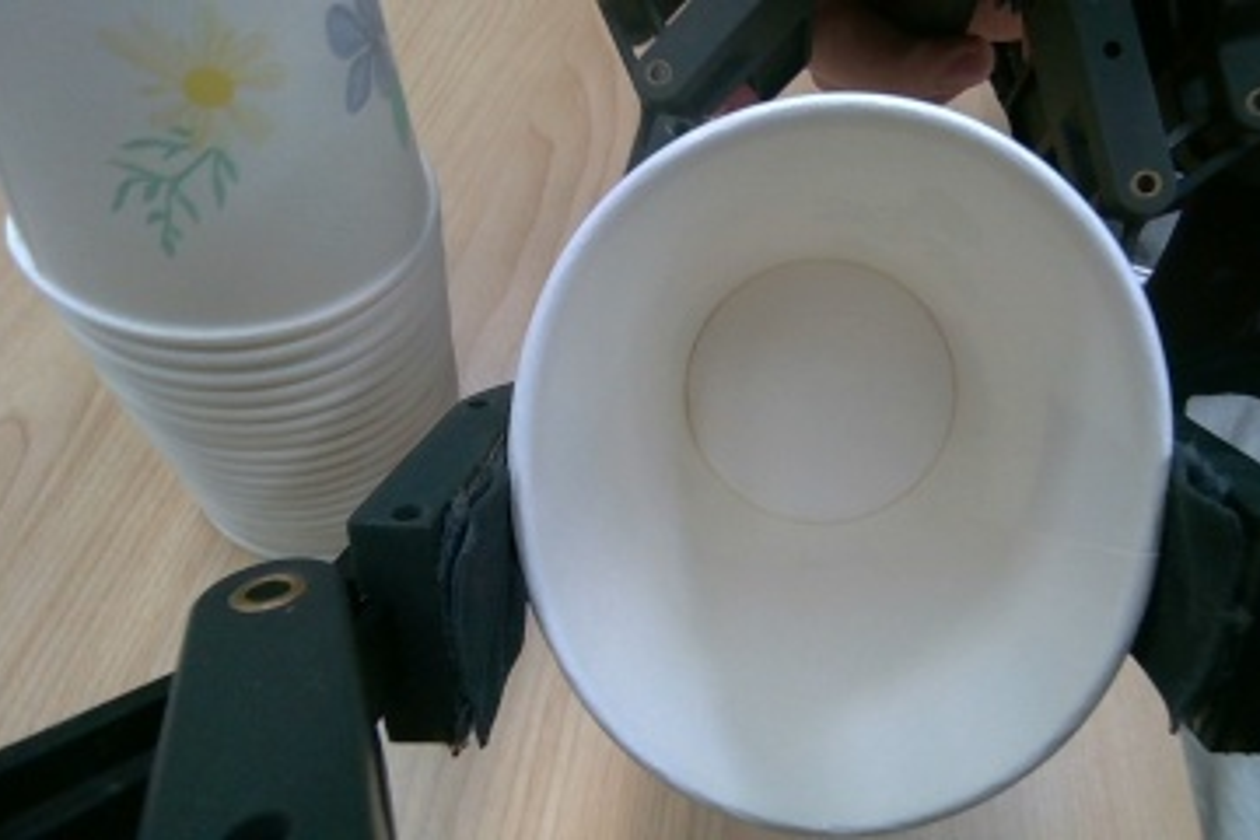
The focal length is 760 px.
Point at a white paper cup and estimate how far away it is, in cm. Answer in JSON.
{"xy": [841, 400], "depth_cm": 13.1}
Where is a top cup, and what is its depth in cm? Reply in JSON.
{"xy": [201, 141], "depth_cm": 10.7}
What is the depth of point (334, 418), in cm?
15.9
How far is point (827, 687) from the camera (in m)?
0.094
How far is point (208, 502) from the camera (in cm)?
18.6
